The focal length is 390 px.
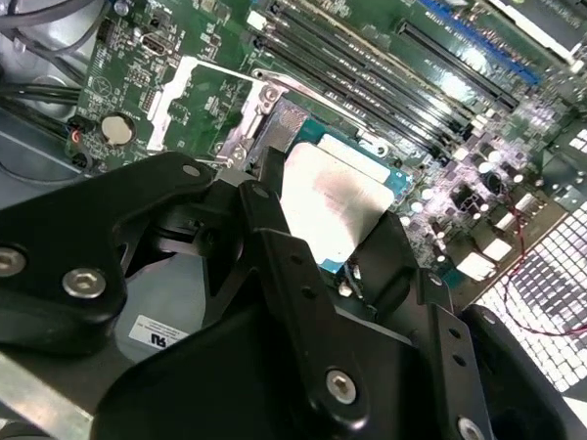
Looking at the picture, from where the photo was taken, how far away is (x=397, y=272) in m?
0.13

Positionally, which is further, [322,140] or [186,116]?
[186,116]

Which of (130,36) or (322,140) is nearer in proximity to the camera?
(322,140)

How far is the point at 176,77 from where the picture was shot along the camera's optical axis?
0.20m

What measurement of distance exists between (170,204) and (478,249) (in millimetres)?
243

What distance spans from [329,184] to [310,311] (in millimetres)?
79

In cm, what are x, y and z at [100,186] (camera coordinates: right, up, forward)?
(-4.3, 0.8, 8.6)

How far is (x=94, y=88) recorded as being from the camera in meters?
0.25

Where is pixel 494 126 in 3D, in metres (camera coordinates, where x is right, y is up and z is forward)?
(0.134, 0.062, 0.254)

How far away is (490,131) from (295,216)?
0.17 meters

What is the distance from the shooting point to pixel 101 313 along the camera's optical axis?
0.06m

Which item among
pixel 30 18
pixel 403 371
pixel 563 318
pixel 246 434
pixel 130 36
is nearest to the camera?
pixel 246 434

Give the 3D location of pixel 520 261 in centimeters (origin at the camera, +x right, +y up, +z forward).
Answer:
(15.6, -2.8, 26.1)

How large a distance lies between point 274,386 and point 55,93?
11.01 inches

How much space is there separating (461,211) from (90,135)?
27.0cm

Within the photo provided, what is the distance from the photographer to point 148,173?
98mm

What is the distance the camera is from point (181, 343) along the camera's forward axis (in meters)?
0.07

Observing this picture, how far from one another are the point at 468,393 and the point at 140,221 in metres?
0.08

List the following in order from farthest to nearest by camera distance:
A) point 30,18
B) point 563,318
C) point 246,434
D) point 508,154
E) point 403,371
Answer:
point 508,154
point 563,318
point 30,18
point 403,371
point 246,434

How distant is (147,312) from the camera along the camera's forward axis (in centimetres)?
21.5

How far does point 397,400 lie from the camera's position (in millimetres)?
75

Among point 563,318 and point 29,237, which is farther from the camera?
point 563,318

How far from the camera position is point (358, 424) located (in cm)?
6.0
